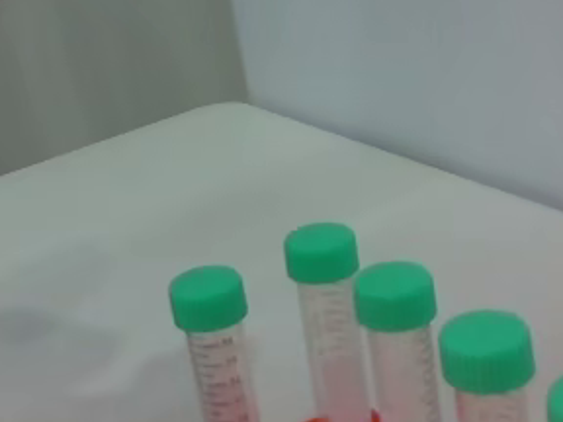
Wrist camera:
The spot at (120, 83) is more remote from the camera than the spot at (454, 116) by 794 mm.
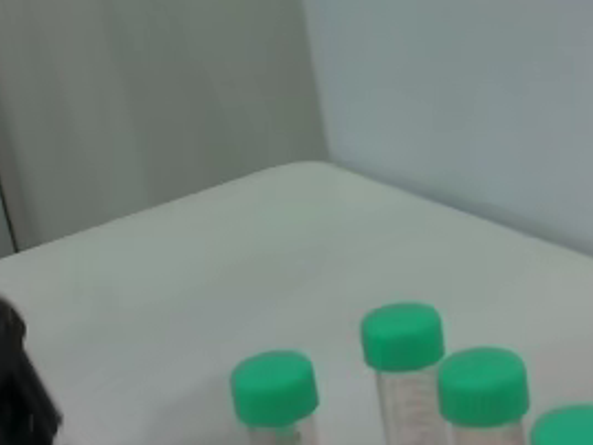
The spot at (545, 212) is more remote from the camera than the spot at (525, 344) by 102 mm.
